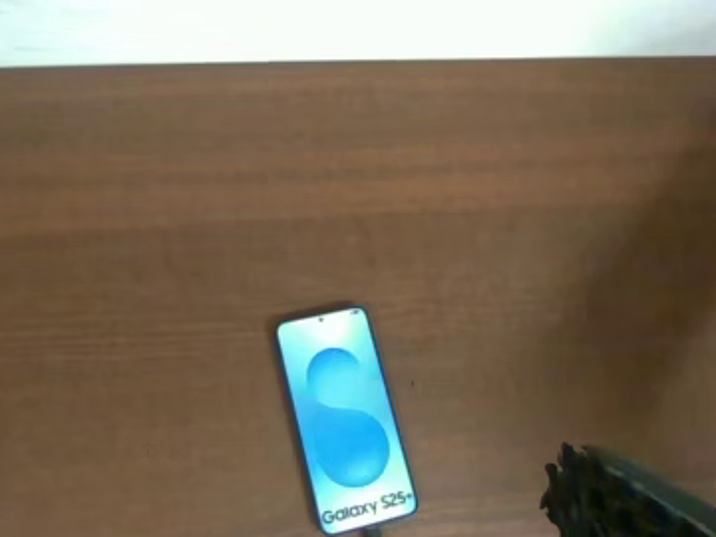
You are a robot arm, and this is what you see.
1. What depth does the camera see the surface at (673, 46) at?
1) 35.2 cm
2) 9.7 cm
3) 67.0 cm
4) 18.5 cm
3)
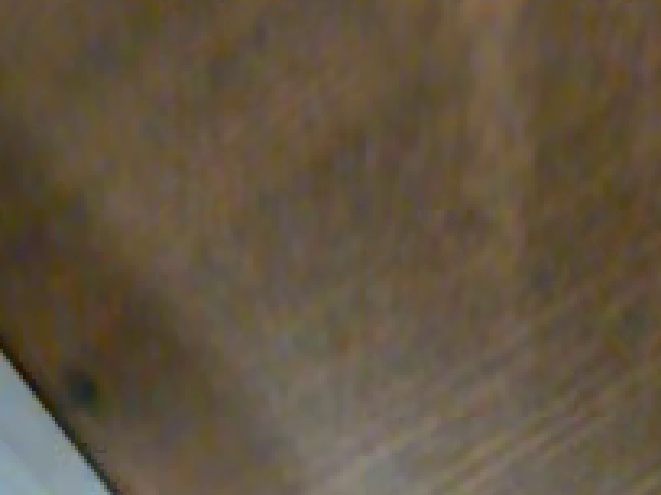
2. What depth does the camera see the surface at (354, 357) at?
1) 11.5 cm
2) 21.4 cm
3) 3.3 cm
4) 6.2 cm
1)
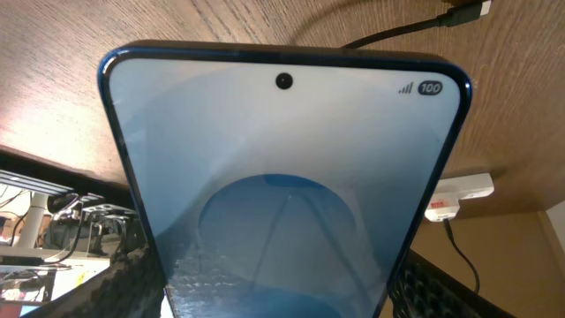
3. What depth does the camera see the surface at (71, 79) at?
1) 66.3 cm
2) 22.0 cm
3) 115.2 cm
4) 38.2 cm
2)
